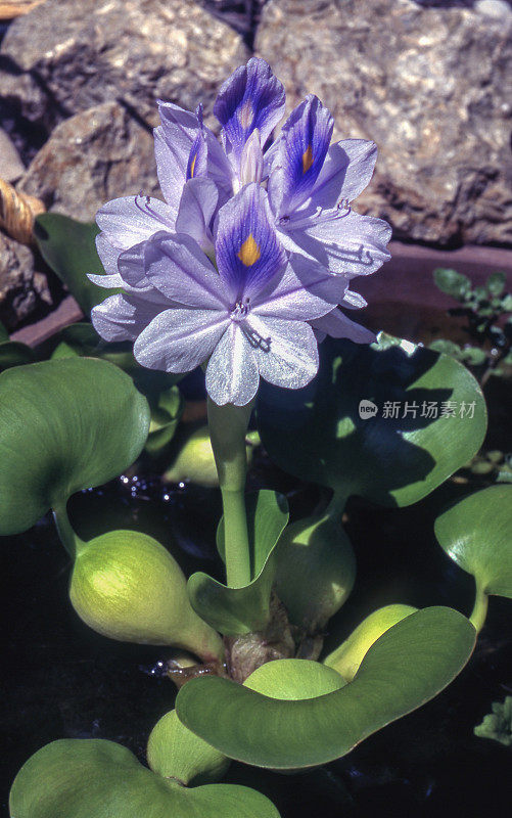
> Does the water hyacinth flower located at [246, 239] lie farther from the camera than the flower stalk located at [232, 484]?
no
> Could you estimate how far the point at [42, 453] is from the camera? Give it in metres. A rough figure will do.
about 0.33 meters
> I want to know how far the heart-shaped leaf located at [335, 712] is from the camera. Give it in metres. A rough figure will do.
about 0.27 meters
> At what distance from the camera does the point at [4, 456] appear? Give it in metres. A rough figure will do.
about 0.32 meters
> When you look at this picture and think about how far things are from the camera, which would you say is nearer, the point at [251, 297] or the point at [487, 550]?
the point at [251, 297]
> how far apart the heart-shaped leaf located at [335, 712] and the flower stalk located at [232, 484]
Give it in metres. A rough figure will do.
about 0.08 meters
